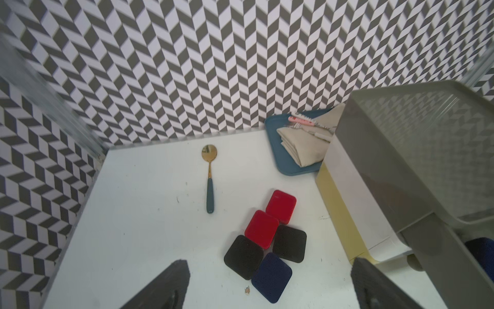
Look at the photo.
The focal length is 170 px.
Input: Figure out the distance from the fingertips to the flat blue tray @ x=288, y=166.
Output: Approximately 36.7 cm.
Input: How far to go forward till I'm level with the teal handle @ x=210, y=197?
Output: 26.0 cm ahead.
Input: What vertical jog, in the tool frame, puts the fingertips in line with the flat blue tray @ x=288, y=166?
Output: Move the gripper 12.1 cm down.
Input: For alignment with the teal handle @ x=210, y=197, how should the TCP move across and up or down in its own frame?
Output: It's 11.4 cm to the left and 15.6 cm down.
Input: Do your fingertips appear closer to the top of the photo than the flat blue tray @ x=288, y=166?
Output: No.
